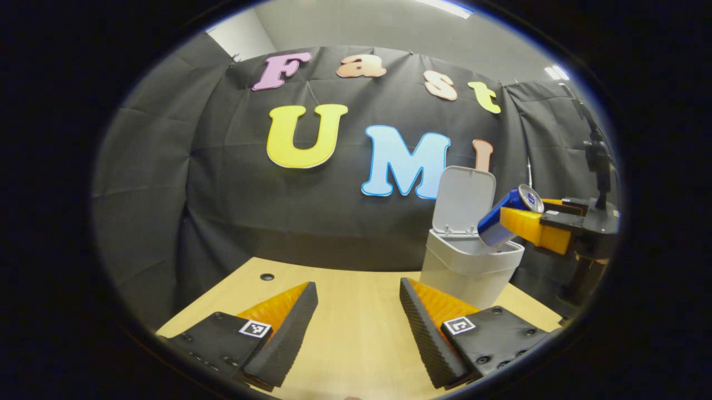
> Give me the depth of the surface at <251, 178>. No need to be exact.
Around 27 in
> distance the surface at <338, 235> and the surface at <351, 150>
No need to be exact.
Around 17 in
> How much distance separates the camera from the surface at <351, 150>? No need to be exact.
Around 29 in
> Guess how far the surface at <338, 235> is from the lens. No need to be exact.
Around 30 in
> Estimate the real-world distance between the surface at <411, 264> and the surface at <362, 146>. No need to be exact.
Around 26 in
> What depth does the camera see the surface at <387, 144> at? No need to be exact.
Around 29 in
